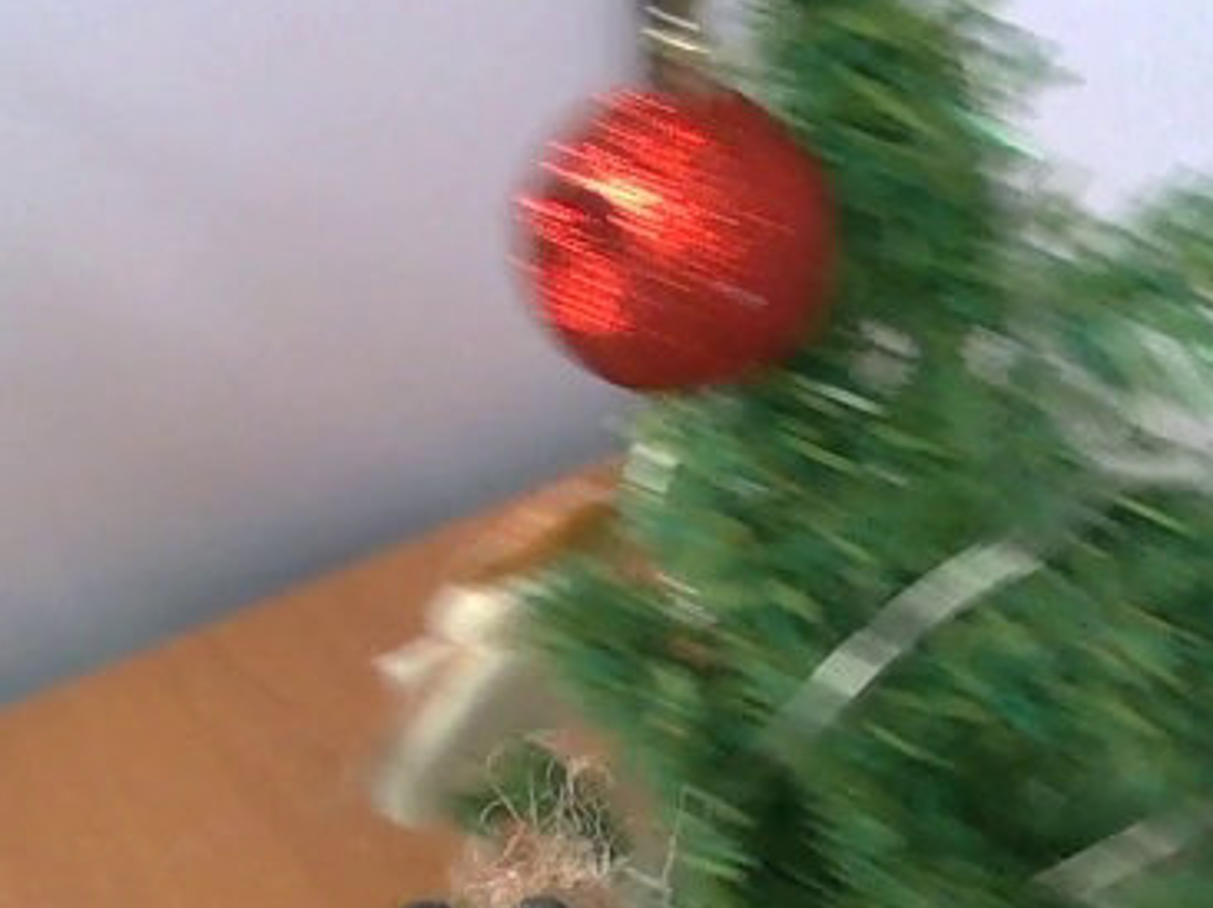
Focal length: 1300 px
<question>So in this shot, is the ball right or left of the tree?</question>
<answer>left</answer>
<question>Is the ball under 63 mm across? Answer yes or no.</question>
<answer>yes</answer>
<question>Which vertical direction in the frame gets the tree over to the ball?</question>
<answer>up</answer>
